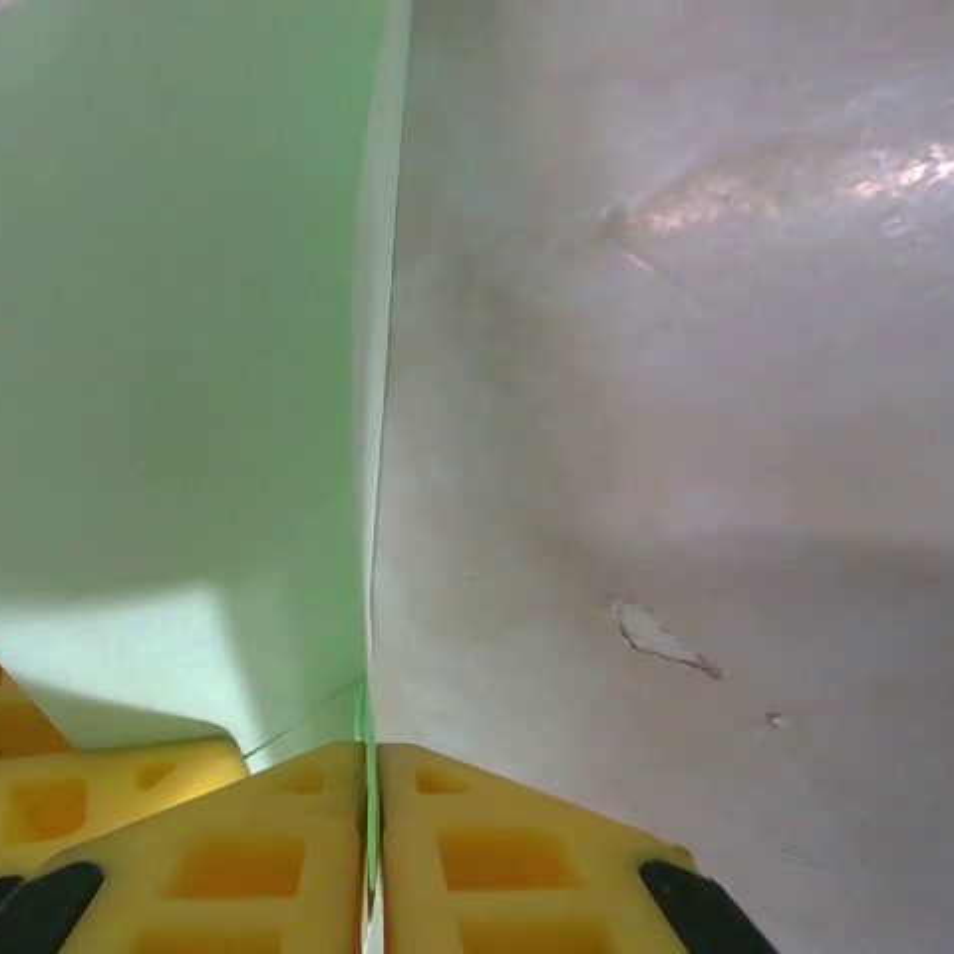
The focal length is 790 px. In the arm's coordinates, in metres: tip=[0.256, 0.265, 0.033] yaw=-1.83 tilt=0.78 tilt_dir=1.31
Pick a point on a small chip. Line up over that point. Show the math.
Small chip: pixel (664, 636)
Going straight down, the gripper lands at: (493, 685)
Error right in the picture ≈ 0.022 m
Error up in the picture ≈ 0.019 m
Picture right, in the arm's axes = (cos(yaw), sin(yaw)) = (cos(-1.83), sin(-1.83)) = (-0.256, -0.967)
Picture up, in the arm's axes = (-sin(yaw), cos(yaw)) = (0.967, -0.256)
Move = error right · picture right + error up · picture up = 0.022 · (-0.256, -0.967) + 0.019 · (0.967, -0.256) = (0.013, -0.026) m
Target = tip + move = (0.256, 0.265) + (0.013, -0.026) = (0.269, 0.239) m
Length of the move = √(0.013² + (-0.026)²) = 0.029 m
Lined up to begin with (within 0.02 m)? 0.029 ≥ 0.02, so no
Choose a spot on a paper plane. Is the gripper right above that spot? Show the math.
Paper plane: pixel (92, 358)
Going straight down, the gripper lands at: (493, 685)
Error right in the picture ≈ -0.027 m
Error up in the picture ≈ 0.050 m
Picture right, in the arm's axes = (cos(yaw), sin(yaw)) = (cos(-1.83), sin(-1.83)) = (-0.256, -0.967)
Picture up, in the arm's axes = (-sin(yaw), cos(yaw)) = (0.967, -0.256)
Move = error right · picture right + error up · picture up = -0.027 · (-0.256, -0.967) + 0.050 · (0.967, -0.256) = (0.055, 0.013) m
Target = tip + move = (0.256, 0.265) + (0.055, 0.013) = (0.311, 0.278) m
Length of the move = √(0.055² + 0.013²) = 0.057 m
Lined up (within 0.02 m)? 0.057 ≥ 0.02, so no
